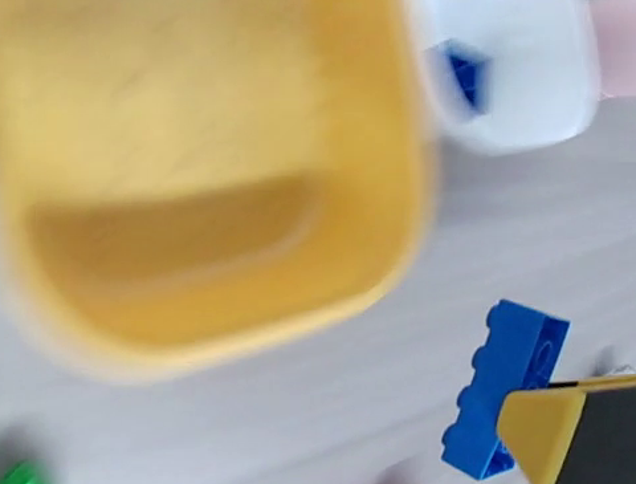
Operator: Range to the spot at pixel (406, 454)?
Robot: 32.3cm
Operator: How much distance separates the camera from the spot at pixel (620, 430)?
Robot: 13.6cm
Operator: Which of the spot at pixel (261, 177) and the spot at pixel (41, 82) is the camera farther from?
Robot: the spot at pixel (261, 177)
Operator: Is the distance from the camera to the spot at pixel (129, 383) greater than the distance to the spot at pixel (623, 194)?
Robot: no
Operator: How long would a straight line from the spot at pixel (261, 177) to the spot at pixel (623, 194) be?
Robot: 41.8cm
